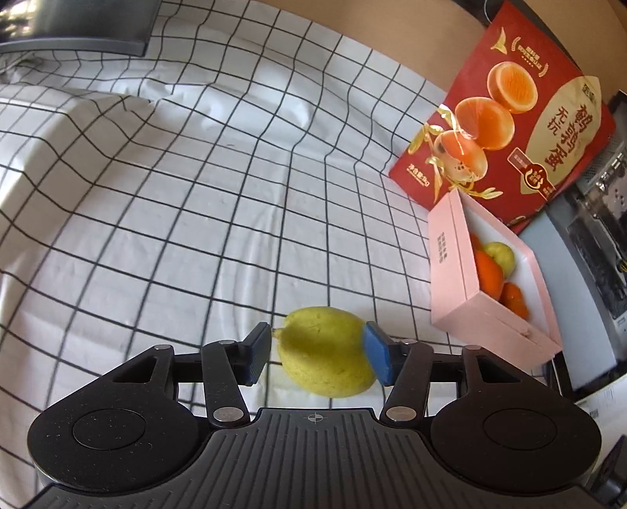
### What's the range from the camera to the checked cloth at [195, 195] in millimeters?
251 millimetres

### I want to know how far the yellow-green guava at [327, 350] is from the checked cloth at [195, 195]. I need it in millimeters.
189 millimetres

### Please determine how far apart the spot at [228, 307] and the spot at [263, 219] are. I need it in millimeters.
99 millimetres

### Compute the depth of the spot at [263, 219] in camera coordinates. I need it in millimeters.
269 millimetres

